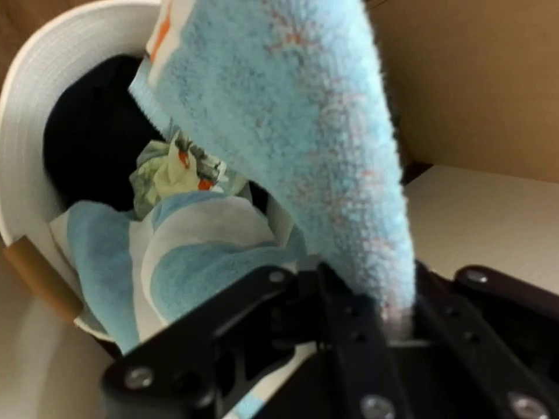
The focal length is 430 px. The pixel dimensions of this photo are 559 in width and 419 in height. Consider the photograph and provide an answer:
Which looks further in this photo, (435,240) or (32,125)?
(435,240)

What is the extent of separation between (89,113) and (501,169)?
0.998 meters

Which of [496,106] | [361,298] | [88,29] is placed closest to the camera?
[361,298]

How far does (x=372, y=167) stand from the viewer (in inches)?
4.28

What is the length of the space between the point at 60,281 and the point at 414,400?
53.0 centimetres

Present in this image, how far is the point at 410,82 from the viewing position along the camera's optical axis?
1.251 metres

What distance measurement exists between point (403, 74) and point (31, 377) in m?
1.209

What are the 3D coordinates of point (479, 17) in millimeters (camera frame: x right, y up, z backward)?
(407, 391, -877)

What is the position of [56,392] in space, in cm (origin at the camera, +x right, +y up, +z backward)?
(-48.3, -39.7, -92.0)

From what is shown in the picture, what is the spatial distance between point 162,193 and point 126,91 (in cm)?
16.6

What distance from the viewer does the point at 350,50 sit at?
0.338ft

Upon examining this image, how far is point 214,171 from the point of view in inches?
24.00

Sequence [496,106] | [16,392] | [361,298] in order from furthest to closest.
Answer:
[496,106] → [16,392] → [361,298]

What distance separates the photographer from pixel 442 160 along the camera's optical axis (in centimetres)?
136.7

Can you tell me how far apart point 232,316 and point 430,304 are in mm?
48

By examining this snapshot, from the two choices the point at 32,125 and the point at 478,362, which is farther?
the point at 32,125

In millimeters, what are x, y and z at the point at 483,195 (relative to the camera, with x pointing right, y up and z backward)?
(530, 37, -1118)

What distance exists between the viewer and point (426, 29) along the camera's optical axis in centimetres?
104.1

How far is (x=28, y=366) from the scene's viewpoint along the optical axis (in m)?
0.889

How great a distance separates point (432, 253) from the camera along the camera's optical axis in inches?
40.63

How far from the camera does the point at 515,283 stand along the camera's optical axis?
11.9 cm

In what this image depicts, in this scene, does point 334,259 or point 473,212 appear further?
point 473,212

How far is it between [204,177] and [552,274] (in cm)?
64.2
